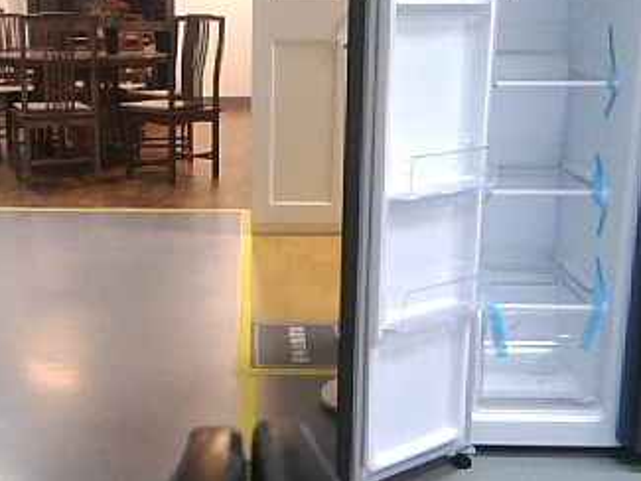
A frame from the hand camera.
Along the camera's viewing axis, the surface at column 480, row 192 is 6.8 feet out.
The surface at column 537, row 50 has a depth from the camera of 8.6 feet.
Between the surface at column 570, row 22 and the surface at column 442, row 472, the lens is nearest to the surface at column 442, row 472.
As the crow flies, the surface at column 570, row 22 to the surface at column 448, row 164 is 2.6 feet.
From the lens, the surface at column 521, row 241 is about 8.8 feet away.
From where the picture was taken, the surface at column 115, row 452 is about 7.5 feet away.
